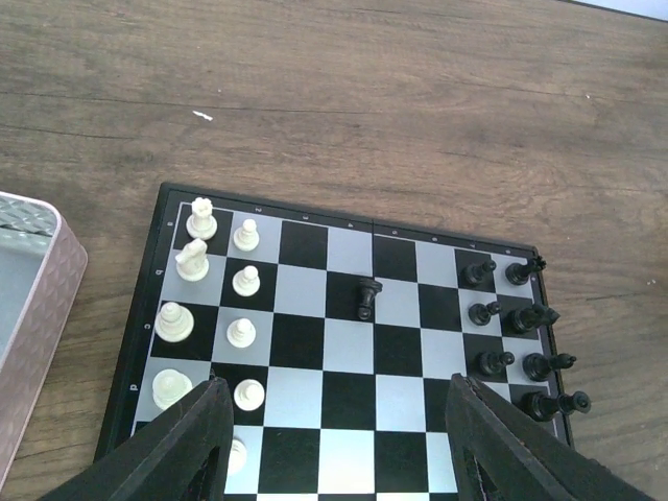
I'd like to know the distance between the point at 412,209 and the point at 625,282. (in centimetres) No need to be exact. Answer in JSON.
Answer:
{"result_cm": 21}
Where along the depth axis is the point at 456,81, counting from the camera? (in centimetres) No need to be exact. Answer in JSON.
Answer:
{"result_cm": 41}
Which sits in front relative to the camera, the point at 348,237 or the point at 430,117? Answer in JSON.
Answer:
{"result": "point at 348,237"}
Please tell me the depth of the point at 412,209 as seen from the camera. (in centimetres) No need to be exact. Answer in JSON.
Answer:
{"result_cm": 33}
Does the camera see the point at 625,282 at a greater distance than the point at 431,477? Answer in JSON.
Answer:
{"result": true}
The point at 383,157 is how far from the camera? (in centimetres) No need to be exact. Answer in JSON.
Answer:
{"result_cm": 34}
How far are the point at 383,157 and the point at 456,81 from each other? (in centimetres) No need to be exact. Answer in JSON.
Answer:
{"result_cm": 14}
